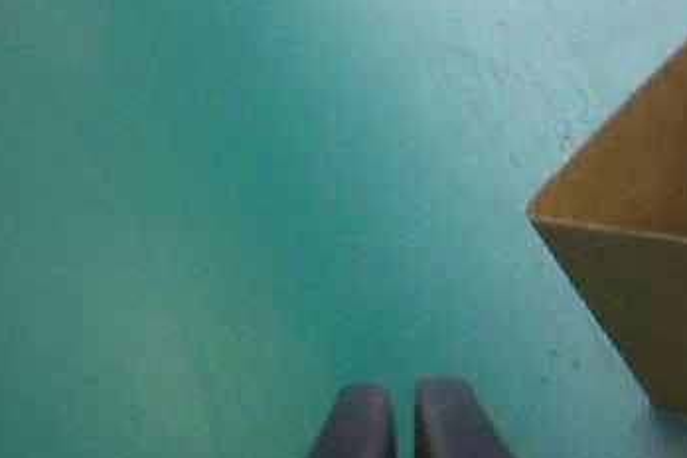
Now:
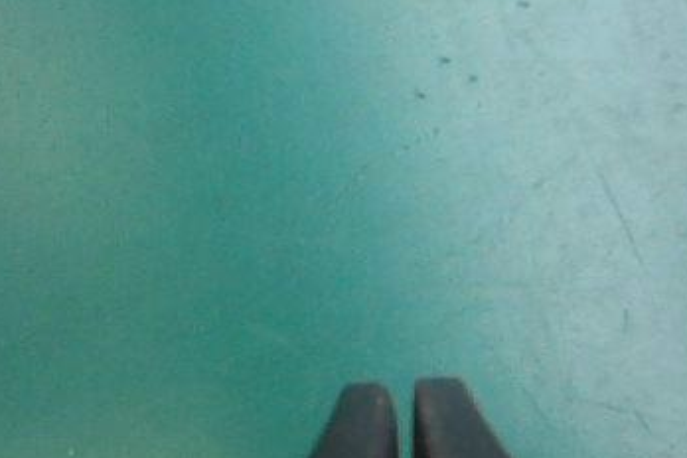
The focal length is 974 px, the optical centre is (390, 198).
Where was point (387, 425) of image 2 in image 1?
on the gripper
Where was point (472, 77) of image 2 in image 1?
[573, 366]
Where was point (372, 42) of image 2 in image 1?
[502, 354]
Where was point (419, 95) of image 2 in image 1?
[541, 384]
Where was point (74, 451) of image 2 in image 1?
out of view
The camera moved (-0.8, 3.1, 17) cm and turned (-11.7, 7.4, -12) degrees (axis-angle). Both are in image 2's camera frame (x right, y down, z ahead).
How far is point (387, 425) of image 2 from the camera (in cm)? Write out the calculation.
In image 1: it moves with the camera, so can't triangulate
Depth: about 10.5 cm
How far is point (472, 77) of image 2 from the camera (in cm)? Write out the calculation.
In image 1: (573, 366)
Lens distortion: small
With the camera's turn undone = (573, 366) rotated by (11.7, -7.4, 12) degrees = (427, 186)
Parallax in y = 186 - 77 = 109 px
Pixels from centre = 186 - 198 = -12 px
Depth = (focal length * move down - pixels from centre * move ahead) / parallax = (974 * 3.1 - (-12) * 17) / 109 = (3019.4 - (-204)) / 109 = 3223.4 / 109 = 29.6 cm
